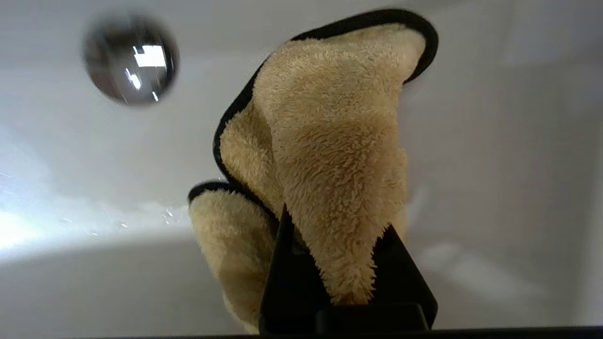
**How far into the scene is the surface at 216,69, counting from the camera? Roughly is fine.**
Around 232 millimetres

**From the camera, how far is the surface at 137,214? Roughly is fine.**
Around 274 millimetres

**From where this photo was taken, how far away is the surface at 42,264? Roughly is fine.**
Around 285 millimetres

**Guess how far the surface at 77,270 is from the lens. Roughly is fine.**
Around 284 millimetres

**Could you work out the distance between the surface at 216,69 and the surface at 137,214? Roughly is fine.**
Around 151 millimetres

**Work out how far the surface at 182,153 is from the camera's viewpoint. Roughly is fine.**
Around 254 millimetres

